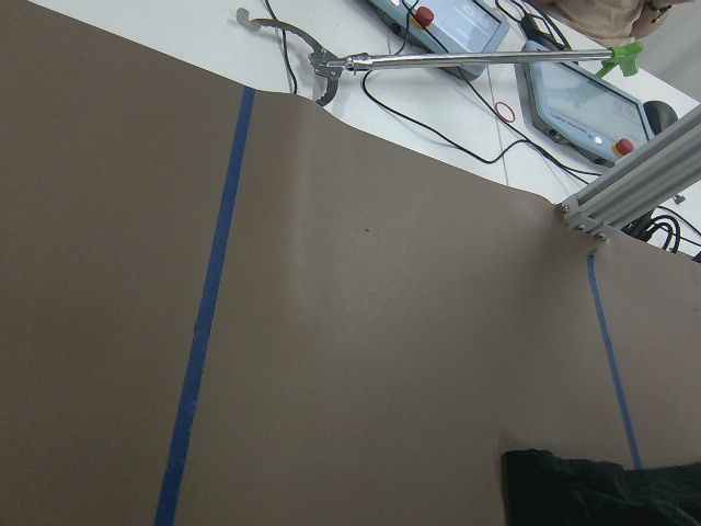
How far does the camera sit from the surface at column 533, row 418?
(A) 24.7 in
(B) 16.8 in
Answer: (B)
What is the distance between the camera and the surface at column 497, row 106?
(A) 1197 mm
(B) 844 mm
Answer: (B)
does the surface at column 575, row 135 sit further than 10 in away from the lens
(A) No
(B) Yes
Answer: (B)
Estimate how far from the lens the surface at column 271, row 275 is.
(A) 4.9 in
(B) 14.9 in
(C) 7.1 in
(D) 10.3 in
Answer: (B)
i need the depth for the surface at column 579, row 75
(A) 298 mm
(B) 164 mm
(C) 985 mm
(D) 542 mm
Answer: (C)
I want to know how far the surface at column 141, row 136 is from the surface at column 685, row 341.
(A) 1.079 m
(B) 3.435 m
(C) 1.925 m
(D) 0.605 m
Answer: (D)
